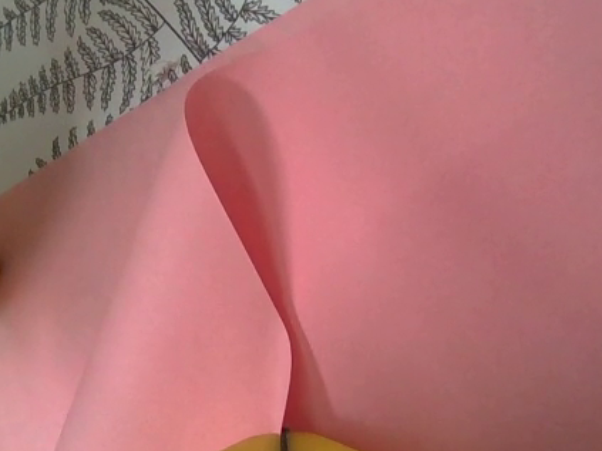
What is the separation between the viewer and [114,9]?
12.0 cm

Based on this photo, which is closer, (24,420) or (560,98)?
(560,98)

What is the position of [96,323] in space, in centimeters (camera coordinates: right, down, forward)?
(-4.3, 2.0, 11.3)

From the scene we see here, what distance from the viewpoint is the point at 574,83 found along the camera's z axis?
0.085m

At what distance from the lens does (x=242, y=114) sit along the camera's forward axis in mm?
103

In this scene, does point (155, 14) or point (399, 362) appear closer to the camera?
point (399, 362)

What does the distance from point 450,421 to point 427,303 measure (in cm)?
1.8

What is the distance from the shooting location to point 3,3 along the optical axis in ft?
0.438

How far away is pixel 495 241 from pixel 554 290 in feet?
0.036

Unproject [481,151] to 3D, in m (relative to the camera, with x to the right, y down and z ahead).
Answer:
(0.028, -0.012, 0.089)

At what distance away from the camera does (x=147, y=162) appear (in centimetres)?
11.2

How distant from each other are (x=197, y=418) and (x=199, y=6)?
0.080 metres

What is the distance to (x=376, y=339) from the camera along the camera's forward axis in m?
0.091

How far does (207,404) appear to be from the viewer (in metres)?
0.100

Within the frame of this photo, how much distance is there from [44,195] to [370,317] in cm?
7.8

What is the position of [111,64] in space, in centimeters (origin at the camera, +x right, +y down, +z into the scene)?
(-4.1, -3.4, 11.9)

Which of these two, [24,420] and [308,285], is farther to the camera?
[24,420]

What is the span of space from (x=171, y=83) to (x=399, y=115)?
0.155ft

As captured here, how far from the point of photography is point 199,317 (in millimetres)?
101

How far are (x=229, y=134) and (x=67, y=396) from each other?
65 millimetres

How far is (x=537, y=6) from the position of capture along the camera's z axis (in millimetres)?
88
